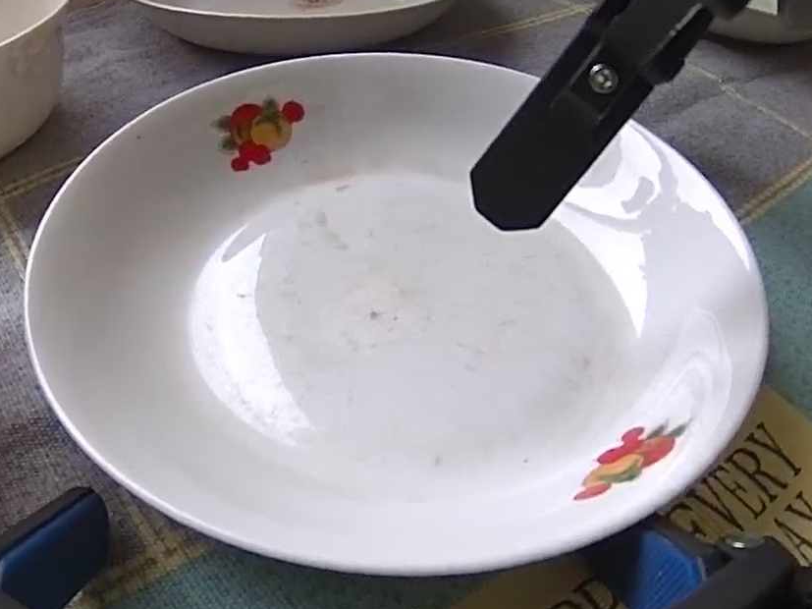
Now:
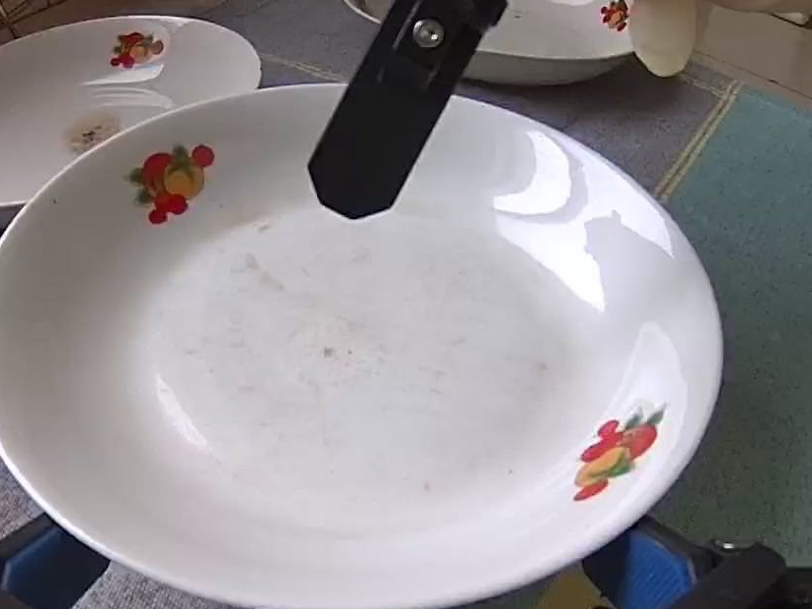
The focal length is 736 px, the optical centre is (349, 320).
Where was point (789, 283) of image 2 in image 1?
out of view
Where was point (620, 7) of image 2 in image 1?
out of view
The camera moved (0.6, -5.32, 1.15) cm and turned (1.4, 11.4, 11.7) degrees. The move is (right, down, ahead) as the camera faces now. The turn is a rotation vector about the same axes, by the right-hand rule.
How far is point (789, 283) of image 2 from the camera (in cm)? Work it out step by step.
Match in image 1: out of view, so can't triangulate
Depth ≈ 25.7 cm
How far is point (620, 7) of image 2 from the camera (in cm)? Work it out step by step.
Match in image 1: out of view, so can't triangulate
Depth ≈ 40.1 cm
